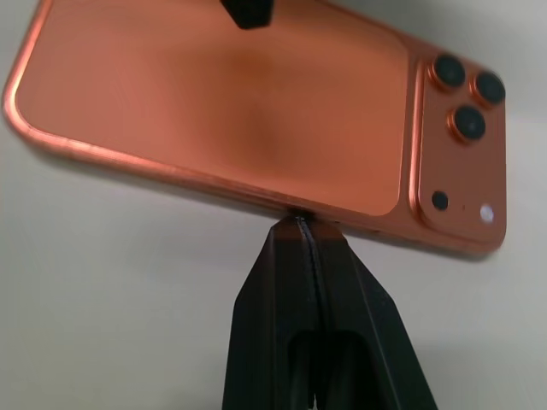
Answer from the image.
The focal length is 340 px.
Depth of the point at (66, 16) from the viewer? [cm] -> 9.3 centimetres
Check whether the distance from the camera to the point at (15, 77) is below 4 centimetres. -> no
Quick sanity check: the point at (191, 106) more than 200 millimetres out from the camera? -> no
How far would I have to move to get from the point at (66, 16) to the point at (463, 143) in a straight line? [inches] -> 5.3 inches
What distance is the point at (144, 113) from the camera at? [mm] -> 91 millimetres
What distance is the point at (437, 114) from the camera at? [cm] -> 12.0 centimetres
